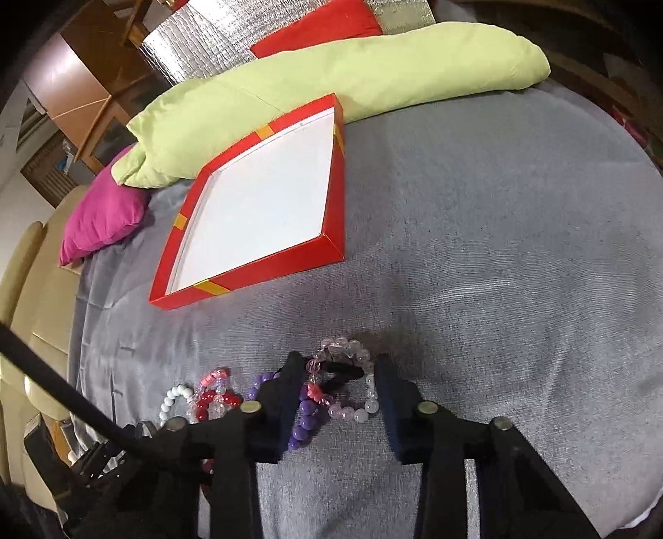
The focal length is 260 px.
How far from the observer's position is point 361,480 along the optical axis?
0.375 ft

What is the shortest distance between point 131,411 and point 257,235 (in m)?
0.283

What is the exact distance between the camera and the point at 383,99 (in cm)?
26.0

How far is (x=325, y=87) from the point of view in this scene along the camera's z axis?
0.878ft

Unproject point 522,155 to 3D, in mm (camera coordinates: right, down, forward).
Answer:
(175, -129, 165)

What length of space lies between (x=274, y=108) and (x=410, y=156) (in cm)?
23.0

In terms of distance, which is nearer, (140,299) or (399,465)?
(399,465)

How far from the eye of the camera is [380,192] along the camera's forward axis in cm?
20.5

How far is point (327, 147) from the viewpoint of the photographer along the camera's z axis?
0.253m

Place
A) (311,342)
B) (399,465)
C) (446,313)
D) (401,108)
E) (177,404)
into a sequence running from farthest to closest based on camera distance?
(401,108) → (177,404) → (311,342) → (446,313) → (399,465)

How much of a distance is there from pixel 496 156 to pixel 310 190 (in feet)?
0.597

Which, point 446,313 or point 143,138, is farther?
point 143,138

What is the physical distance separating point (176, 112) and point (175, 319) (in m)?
0.379

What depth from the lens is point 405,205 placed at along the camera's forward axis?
18.7cm

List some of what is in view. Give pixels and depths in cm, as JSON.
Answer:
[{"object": "green pillow", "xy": [331, 83], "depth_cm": 26.2}]

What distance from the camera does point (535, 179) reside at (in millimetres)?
150

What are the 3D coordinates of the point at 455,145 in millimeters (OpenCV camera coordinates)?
(117, -145, 201)

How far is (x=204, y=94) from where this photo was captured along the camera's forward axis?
0.288 metres
